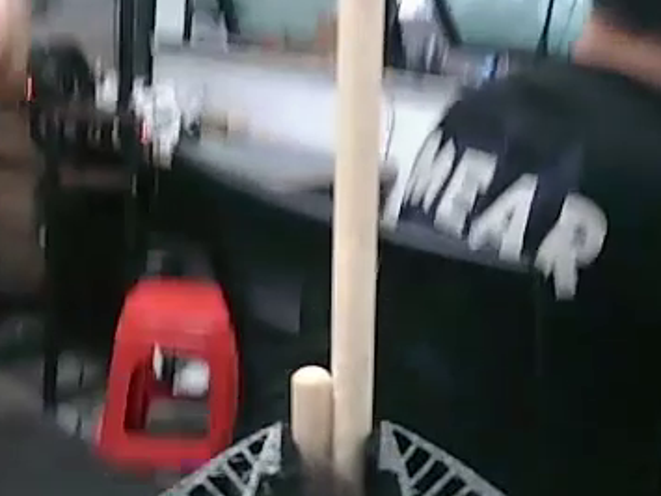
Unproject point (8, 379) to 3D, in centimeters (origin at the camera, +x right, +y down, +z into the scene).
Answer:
(-81.0, 33.3, 217.2)

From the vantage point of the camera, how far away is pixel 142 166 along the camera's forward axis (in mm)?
2133

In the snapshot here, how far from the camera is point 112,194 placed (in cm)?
217.1

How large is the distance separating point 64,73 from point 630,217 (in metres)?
1.90

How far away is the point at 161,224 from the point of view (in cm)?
217.7

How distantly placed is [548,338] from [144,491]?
0.987ft

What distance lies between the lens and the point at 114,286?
226.6 cm

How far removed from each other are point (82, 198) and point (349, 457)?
6.953 ft

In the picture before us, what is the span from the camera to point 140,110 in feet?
6.82

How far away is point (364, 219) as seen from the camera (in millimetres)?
126

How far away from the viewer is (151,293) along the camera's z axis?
1923mm

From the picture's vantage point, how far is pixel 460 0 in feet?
6.78

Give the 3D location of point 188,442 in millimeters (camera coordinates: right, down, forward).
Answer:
(-306, 422, 1831)

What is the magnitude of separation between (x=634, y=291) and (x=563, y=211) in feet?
0.24

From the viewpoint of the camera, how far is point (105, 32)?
3.00 m

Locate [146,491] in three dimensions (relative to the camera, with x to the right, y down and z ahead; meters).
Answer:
(-0.123, 0.163, 0.566)

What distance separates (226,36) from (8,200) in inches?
37.83

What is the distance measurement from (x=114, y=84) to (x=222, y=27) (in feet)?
2.25
